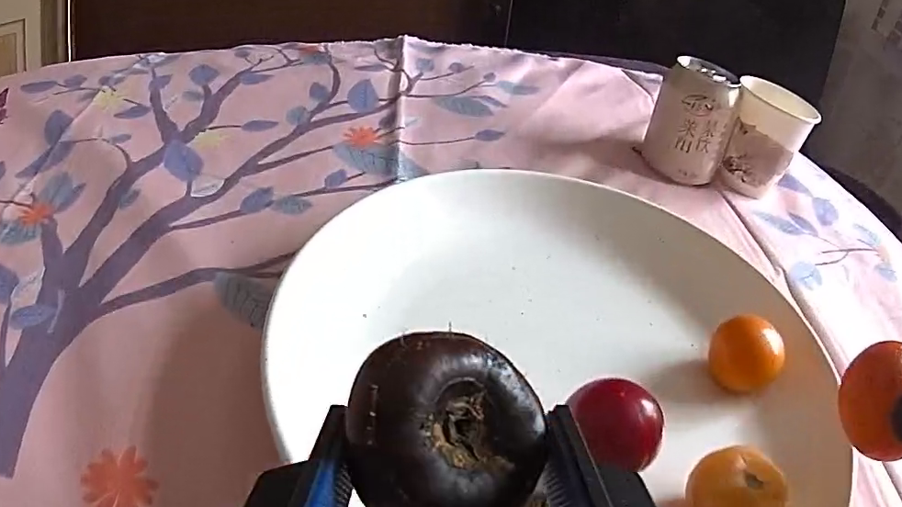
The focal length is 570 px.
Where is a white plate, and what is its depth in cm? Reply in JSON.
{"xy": [574, 277], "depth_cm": 29.6}
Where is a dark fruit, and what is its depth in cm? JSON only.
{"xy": [446, 426], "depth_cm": 10.4}
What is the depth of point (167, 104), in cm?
39.0
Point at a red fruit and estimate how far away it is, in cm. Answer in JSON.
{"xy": [620, 422], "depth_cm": 18.3}
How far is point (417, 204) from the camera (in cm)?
28.2
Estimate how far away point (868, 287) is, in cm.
33.3
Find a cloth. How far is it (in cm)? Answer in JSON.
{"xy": [13, 360], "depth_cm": 20.2}
